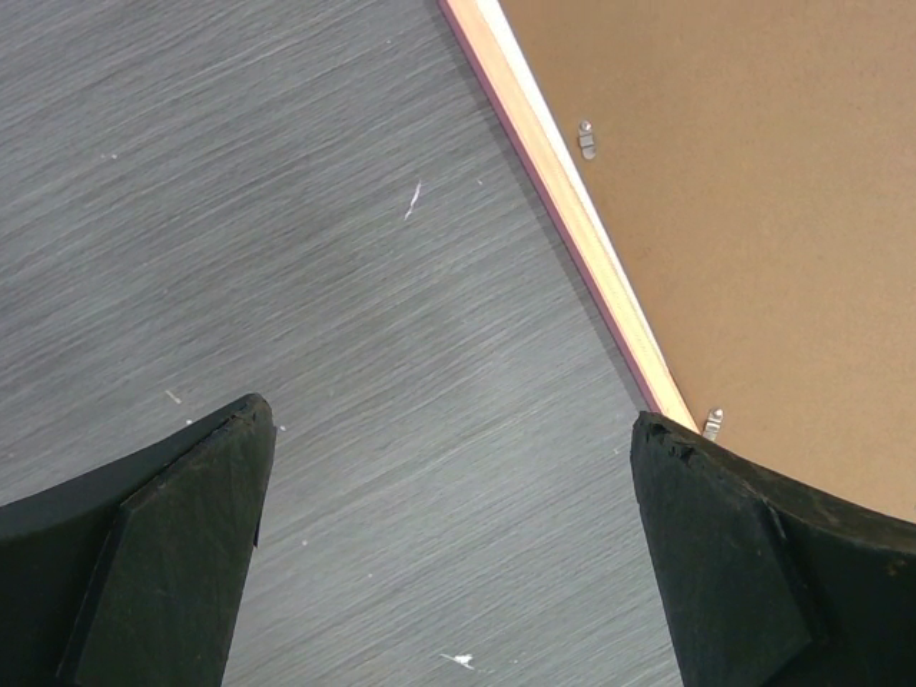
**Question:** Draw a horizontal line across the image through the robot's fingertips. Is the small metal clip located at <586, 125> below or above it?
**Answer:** above

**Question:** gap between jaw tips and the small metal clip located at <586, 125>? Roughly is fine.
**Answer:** 287 millimetres

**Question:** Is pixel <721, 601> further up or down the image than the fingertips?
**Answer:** down

